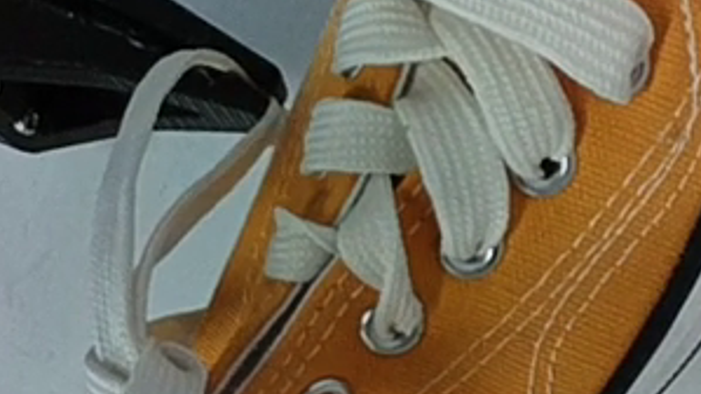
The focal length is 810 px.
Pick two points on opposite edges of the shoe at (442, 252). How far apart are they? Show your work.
Actual size ≈ 10.2 cm
Edges: (146, 81), (668, 383)
Apparent size = √((668 - 146)² + (383 - 81)²) = 603 px
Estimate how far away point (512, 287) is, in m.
0.118
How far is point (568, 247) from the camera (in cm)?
11.5
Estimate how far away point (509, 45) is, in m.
0.108
